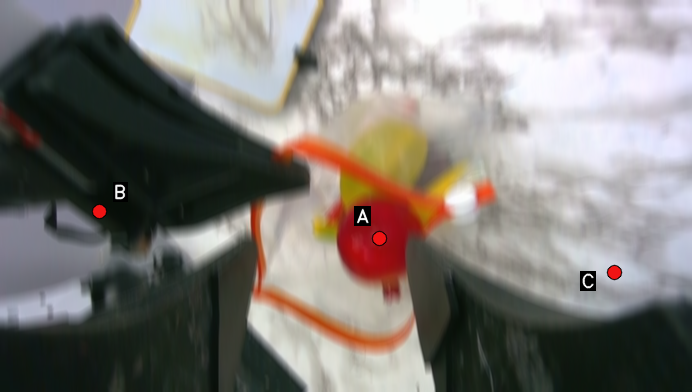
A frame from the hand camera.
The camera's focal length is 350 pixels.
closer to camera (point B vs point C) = point B
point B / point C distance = 0.371 metres
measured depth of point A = 0.265 metres
